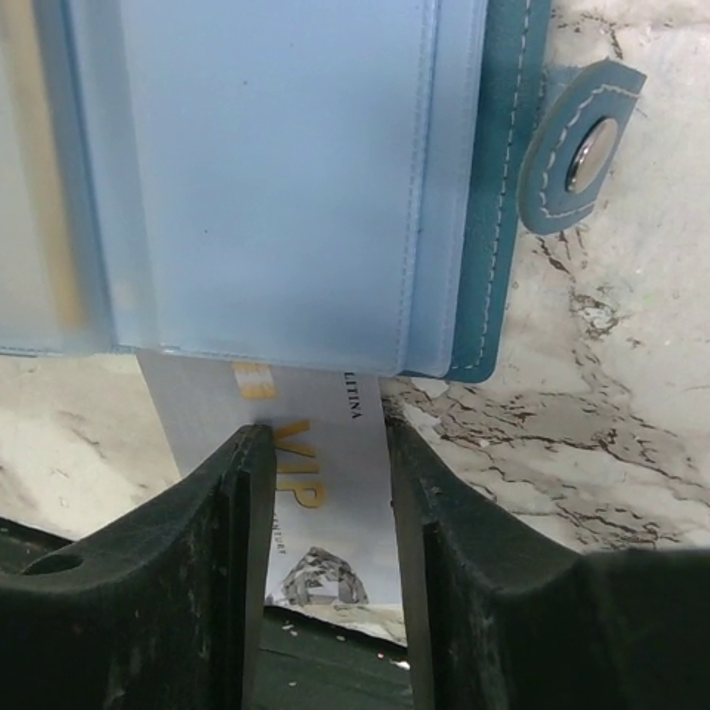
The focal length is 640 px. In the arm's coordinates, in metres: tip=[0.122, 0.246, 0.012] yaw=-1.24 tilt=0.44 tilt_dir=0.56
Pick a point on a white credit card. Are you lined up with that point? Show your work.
White credit card: at (333, 540)
Where the gripper would land: (331, 436)
Error right in the picture: about 0.000 m
Error up in the picture: about -0.034 m
Picture right, in the arm's axes = (cos(yaw), sin(yaw)) = (cos(-1.24), sin(-1.24)) = (0.325, -0.946)
Picture up, in the arm's axes = (-sin(yaw), cos(yaw)) = (0.946, 0.325)
Move = error right * picture right + error up * picture up = 0.000 * (0.325, -0.946) + (-0.034) * (0.946, 0.325) = (-0.032, -0.011) m
Goal = tip + move = (0.122, 0.246) + (-0.032, -0.011) = (0.090, 0.235) m
Length of the move = sqrt((-0.032)^2 + (-0.011)^2) = 0.034 m
Lined up (within 0.02 m)? 0.034 >= 0.02, so no
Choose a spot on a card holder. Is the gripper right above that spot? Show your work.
Card holder: at (190, 178)
Where the gripper would land: (331, 436)
Error right in the picture: about -0.023 m
Error up in the picture: about 0.061 m
Picture right, in the arm's axes = (cos(yaw), sin(yaw)) = (cos(-1.24), sin(-1.24)) = (0.325, -0.946)
Picture up, in the arm's axes = (-sin(yaw), cos(yaw)) = (0.946, 0.325)
Move = error right * picture right + error up * picture up = -0.023 * (0.325, -0.946) + 0.061 * (0.946, 0.325) = (0.050, 0.042) m
Goal = tip + move = (0.122, 0.246) + (0.050, 0.042) = (0.172, 0.288) m
Length of the move = sqrt(0.050^2 + 0.042^2) = 0.065 m
Lined up (within 0.02 m)? 0.065 >= 0.02, so no
